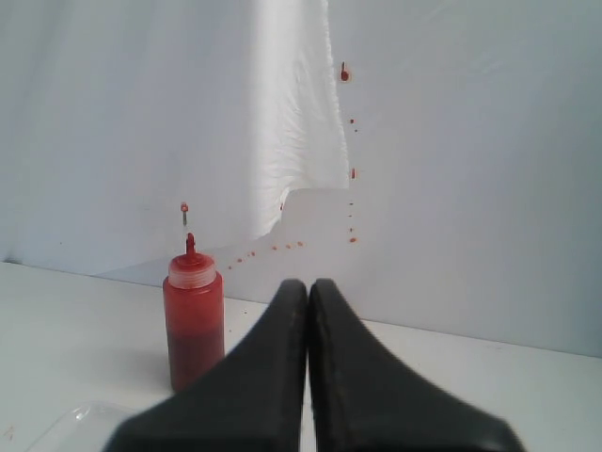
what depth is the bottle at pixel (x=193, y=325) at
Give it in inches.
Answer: From where the picture was taken, the bottle at pixel (x=193, y=325) is about 21.5 inches away.
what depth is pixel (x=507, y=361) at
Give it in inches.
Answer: From where the picture was taken, pixel (x=507, y=361) is about 26.1 inches away.
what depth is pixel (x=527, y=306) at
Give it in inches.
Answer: From where the picture was taken, pixel (x=527, y=306) is about 26.4 inches away.
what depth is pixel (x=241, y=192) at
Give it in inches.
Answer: From where the picture was taken, pixel (x=241, y=192) is about 24.4 inches away.
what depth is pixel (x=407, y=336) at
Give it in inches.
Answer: From where the picture was taken, pixel (x=407, y=336) is about 27.9 inches away.
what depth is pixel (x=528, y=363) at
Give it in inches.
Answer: From where the picture was taken, pixel (x=528, y=363) is about 26.1 inches away.
